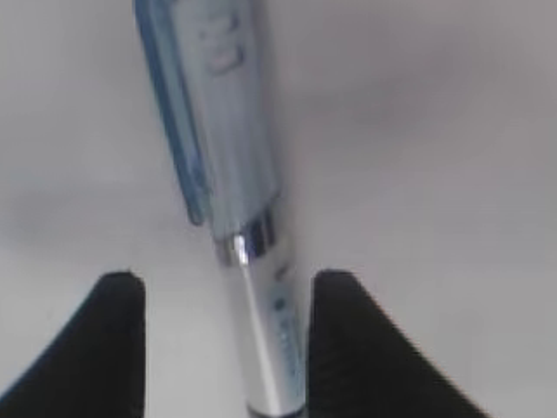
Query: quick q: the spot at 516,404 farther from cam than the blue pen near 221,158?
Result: Yes.
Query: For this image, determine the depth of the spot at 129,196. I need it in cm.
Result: 14.8 centimeters.
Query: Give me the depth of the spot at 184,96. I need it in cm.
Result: 12.6 centimeters.
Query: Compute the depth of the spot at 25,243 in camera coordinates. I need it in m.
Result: 0.154 meters.
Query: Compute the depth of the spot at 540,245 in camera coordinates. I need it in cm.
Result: 15.3 centimeters.
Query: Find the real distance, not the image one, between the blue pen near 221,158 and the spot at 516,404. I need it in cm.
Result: 8.3 centimeters.
